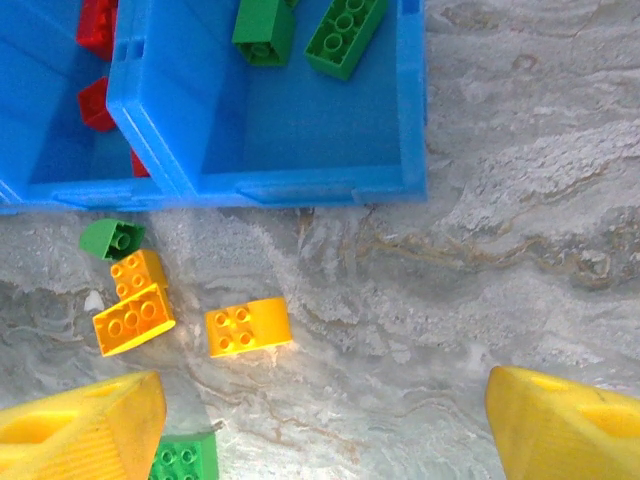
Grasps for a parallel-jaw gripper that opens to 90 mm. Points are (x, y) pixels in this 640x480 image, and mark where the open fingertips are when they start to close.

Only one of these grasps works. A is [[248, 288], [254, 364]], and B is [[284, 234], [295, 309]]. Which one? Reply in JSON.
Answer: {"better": "A", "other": "misses"}

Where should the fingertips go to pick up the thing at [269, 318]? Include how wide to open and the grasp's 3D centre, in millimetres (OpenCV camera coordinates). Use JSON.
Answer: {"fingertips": [[242, 290], [254, 365]], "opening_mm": 54, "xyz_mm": [-52, 62, 279]}

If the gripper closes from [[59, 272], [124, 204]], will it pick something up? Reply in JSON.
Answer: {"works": false, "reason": "slips"}

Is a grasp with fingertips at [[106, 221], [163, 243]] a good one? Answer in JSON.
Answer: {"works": false, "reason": "blocked"}

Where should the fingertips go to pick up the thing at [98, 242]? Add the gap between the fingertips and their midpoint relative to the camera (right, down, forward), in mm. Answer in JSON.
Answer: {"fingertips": [[109, 293], [176, 256]], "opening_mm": 69, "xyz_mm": [-143, 28, 309]}

